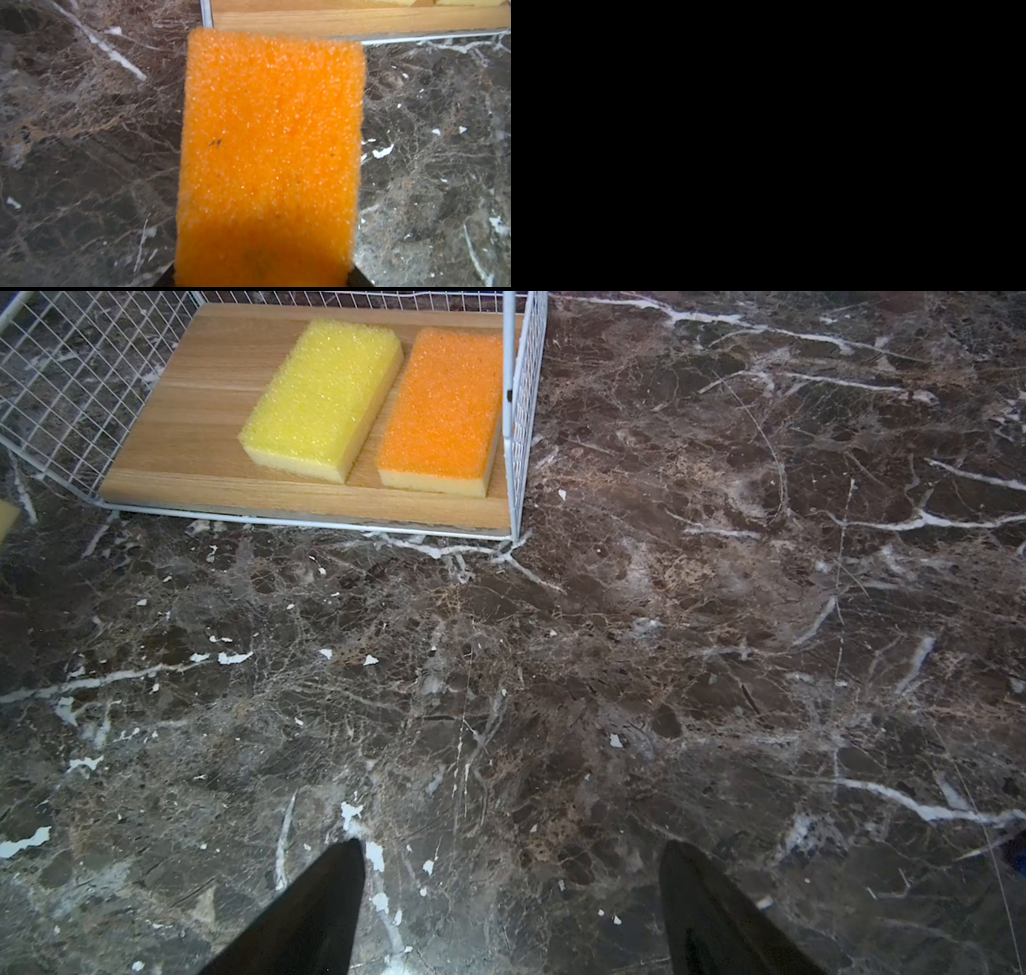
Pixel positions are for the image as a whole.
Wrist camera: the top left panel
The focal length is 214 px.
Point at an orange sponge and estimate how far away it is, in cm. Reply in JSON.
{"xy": [271, 156], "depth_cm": 7.1}
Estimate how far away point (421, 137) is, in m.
0.189
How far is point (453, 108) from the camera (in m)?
0.199
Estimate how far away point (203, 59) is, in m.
0.071
